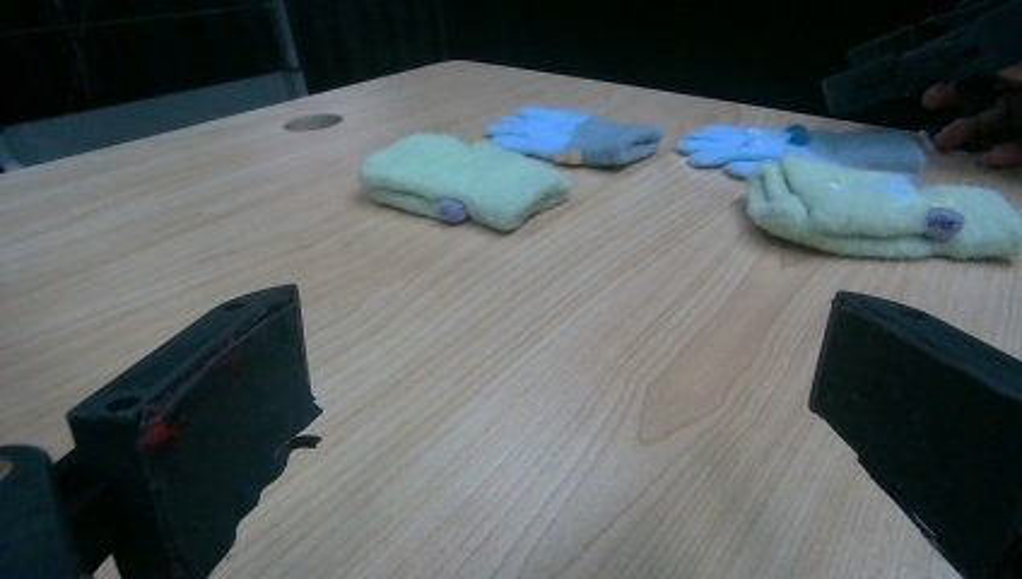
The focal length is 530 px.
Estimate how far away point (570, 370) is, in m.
0.19
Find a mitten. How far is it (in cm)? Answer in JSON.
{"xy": [570, 138], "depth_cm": 35.9}
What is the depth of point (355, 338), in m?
0.21
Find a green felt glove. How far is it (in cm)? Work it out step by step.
Pixel: (456, 182)
Edge pixels: (363, 166), (566, 197)
Size in pixels = sqrt((566 - 363)**2 + (197 - 166)**2) = 205 px
Physical size ~ 11.7 cm
Depth = focal length * physical size / size in pixels = 530 * 11.7 / 205 = 30.2 cm
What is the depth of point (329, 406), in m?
0.18
